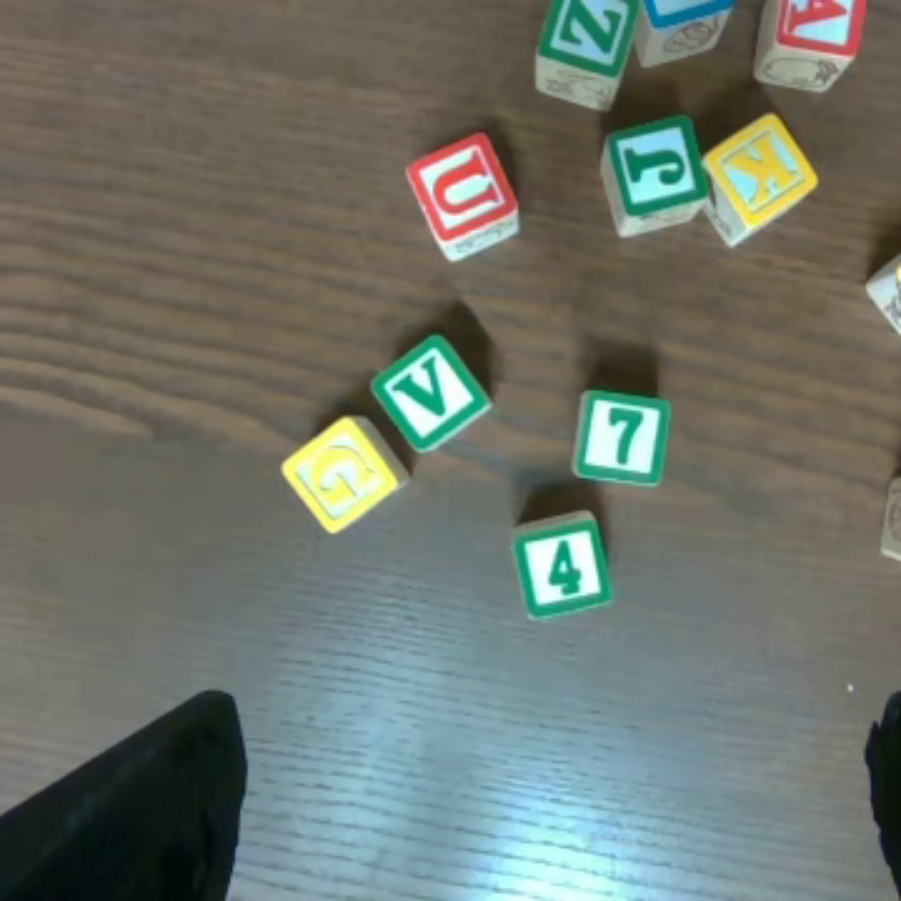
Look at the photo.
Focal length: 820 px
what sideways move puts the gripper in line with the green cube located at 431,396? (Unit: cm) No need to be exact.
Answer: 4 left
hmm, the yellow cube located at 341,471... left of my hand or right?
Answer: left
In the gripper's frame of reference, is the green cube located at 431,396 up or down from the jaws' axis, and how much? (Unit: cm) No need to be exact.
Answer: 3 down
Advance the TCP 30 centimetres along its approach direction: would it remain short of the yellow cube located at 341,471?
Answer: No
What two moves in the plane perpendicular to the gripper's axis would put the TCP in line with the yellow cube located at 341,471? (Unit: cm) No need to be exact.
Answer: 7 left; 6 down
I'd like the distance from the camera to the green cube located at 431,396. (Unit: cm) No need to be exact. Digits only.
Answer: 28
